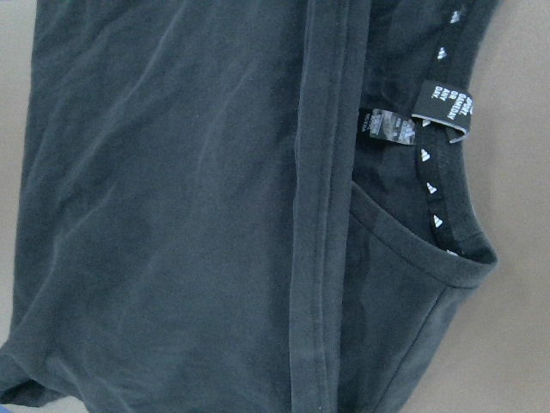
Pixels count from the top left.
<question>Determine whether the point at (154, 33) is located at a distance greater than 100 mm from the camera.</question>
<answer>yes</answer>
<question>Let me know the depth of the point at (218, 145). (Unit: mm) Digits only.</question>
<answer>268</answer>
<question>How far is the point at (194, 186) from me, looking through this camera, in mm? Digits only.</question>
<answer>282</answer>
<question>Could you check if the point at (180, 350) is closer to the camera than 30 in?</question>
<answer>yes</answer>
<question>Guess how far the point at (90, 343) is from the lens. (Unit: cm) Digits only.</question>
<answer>31.3</answer>
